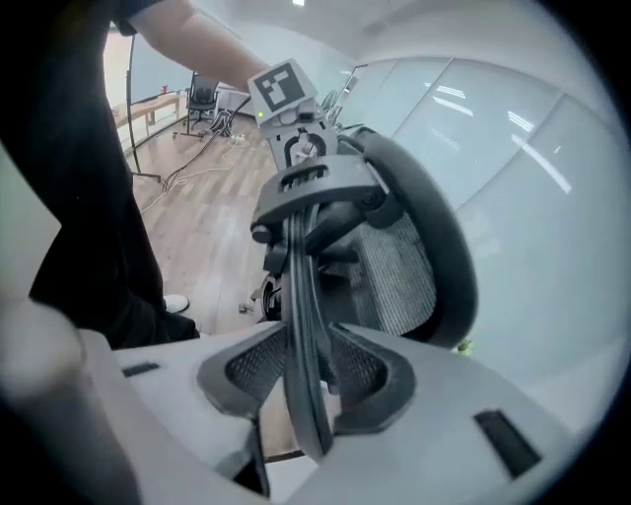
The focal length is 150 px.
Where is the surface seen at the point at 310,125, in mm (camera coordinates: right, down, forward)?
(-4, -192, 188)

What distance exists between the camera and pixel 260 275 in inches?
45.91

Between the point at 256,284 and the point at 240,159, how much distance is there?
1.948 metres

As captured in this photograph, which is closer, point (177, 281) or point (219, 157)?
point (177, 281)

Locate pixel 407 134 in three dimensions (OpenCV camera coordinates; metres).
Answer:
(0.959, -1.176, 1.116)

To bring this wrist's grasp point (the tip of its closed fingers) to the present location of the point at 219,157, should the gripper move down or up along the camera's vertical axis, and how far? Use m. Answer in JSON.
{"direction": "up", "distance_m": 1.422}

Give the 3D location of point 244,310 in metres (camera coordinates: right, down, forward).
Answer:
(-0.482, 0.415, 0.954)

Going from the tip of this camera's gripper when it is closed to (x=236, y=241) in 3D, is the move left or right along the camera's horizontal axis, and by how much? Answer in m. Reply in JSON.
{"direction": "left", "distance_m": 0.670}

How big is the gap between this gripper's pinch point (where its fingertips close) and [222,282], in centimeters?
113.8

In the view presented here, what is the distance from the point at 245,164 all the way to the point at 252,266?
5.405 feet

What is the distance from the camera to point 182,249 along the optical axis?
0.979 meters

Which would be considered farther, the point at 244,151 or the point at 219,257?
the point at 244,151

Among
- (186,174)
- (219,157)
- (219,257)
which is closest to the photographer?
(219,257)

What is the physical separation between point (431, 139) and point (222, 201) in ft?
6.819

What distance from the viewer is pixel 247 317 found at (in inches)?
37.87

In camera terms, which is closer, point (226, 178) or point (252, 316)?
point (252, 316)

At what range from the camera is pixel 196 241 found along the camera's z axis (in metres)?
1.066

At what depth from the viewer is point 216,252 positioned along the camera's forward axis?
1.102 metres

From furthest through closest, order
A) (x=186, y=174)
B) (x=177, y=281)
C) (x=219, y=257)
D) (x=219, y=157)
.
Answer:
1. (x=219, y=157)
2. (x=186, y=174)
3. (x=219, y=257)
4. (x=177, y=281)

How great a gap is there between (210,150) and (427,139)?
2759mm

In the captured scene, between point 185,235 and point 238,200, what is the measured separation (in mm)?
660

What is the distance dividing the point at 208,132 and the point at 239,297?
302.6 cm

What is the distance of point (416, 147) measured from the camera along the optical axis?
1038 millimetres

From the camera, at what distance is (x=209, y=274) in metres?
0.990

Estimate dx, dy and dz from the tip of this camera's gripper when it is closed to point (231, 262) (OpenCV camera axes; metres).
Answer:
(-0.650, 0.040, 1.009)

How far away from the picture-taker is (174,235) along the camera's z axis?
0.990 metres

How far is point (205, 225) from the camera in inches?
46.15
